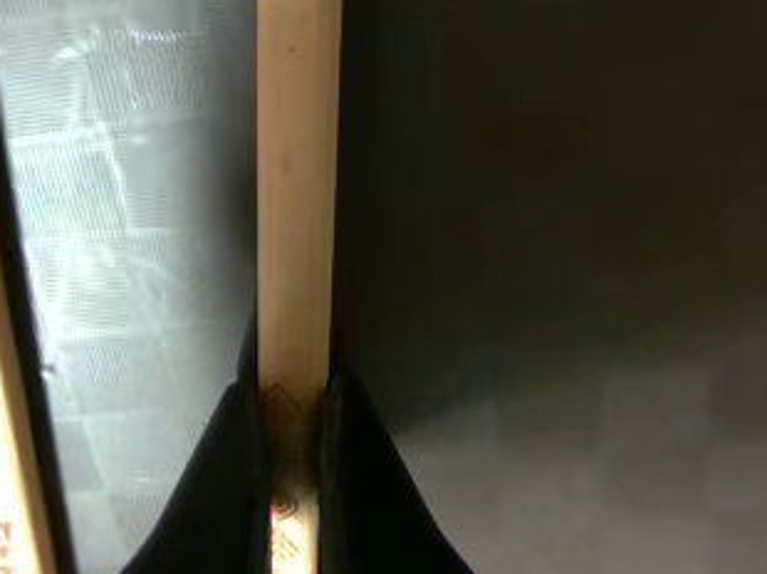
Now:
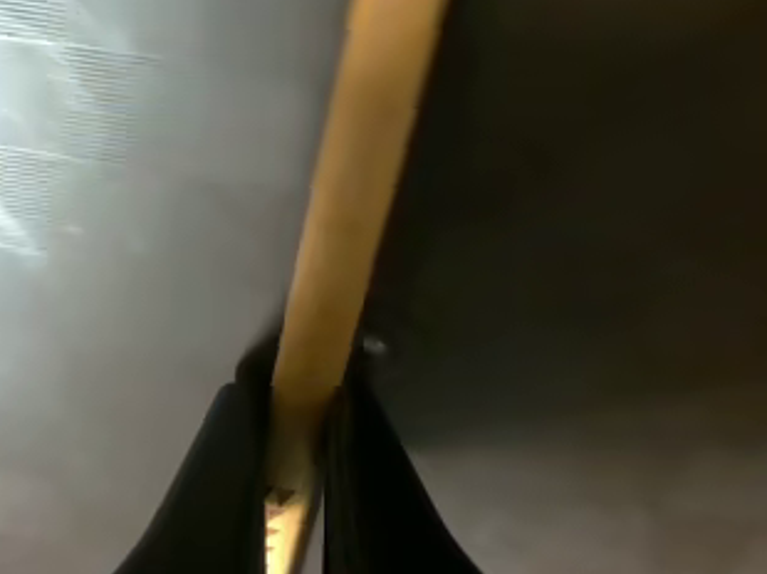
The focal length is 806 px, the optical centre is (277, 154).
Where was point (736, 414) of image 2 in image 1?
[403, 346]
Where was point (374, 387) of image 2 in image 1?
on the gripper
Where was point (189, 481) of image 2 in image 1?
on the gripper
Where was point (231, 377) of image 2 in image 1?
on the gripper
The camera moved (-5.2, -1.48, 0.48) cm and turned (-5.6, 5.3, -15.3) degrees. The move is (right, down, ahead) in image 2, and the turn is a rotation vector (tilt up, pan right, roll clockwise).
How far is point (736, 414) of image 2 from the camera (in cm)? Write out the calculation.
Match in image 1: (403, 346)
Lens distortion: small
With the camera's turn undone = (403, 346) rotated by (5.6, -5.3, 15.3) degrees = (283, 280)
Parallax in x = 283 - 736 = -453 px
Pixels from centre = 283 - 277 = 6 px
Depth = (focal length · move right - pixels from centre · move ahead) / parallax = (806 · (-5.2) - 6 · 0.48) / (-453) = (-4191.2 - 2.88) / (-453) = -4194.08 / (-453) = 9.3 cm
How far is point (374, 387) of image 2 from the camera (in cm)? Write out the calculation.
Match in image 1: it moves with the camera, so can't triangulate
Estimated depth ≈ 9.6 cm
